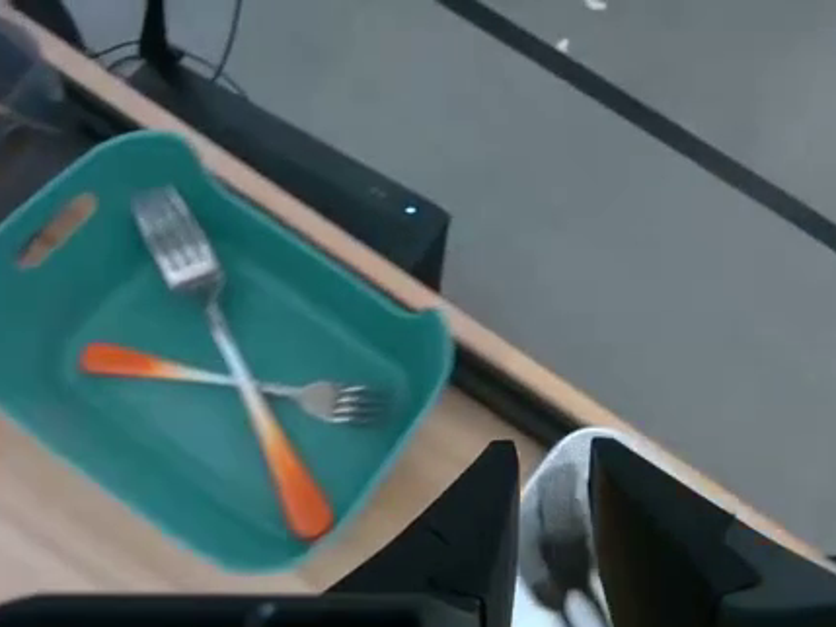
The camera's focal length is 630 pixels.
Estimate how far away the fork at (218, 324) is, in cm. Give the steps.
Real size ≈ 20.2 cm
Edge pixels: (152, 192), (323, 533)
Apparent size = √((323 - 152)² + (533 - 192)²) = 381 px
Depth = focal length · real size / apparent size = 630 · 20.2 / 381 = 33.4 cm
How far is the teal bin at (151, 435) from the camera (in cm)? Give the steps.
Real size ≈ 15.3 cm
Edge pixels: (95, 482), (272, 221)
Apparent size = √((272 - 95)² + (482 - 221)²) = 315 px
Depth = focal length · real size / apparent size = 630 · 15.3 / 315 = 30.6 cm
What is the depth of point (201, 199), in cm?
34.4
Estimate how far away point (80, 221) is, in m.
0.311
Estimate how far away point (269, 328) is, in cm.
36.3
